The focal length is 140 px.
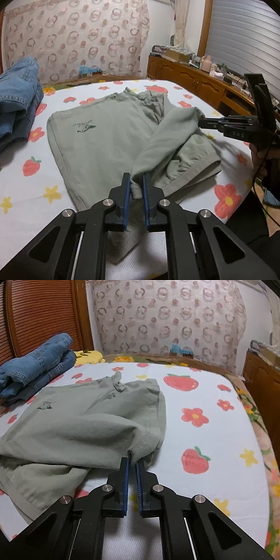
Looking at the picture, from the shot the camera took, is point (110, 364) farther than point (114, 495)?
Yes

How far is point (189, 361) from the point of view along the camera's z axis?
120.2cm

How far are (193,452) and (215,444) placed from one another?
1.53 inches

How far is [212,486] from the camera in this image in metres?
0.12

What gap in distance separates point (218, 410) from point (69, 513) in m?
0.25

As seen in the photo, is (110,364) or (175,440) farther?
(110,364)

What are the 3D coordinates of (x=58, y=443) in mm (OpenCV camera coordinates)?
(-91, 25, 135)

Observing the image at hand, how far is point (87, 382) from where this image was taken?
28.4cm

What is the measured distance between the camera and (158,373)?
335 millimetres

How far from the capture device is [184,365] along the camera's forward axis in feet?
3.66

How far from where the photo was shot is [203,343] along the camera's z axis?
1.52 m

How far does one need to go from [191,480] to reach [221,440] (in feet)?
0.26

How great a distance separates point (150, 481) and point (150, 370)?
31.7cm

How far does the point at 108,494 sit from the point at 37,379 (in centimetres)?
37.7

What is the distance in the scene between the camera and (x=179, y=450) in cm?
16.1

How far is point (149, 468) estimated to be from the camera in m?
0.14

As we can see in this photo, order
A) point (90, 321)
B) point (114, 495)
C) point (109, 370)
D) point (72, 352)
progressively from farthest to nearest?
point (90, 321) → point (72, 352) → point (109, 370) → point (114, 495)

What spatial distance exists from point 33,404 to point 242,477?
1.295 ft

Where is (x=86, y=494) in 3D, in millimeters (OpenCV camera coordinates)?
(-53, 73, 115)

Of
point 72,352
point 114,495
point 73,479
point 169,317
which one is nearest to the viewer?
point 114,495

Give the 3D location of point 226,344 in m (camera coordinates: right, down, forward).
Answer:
(1.174, -1.032, 1.376)

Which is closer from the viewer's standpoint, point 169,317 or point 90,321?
point 169,317

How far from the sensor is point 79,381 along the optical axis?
320mm
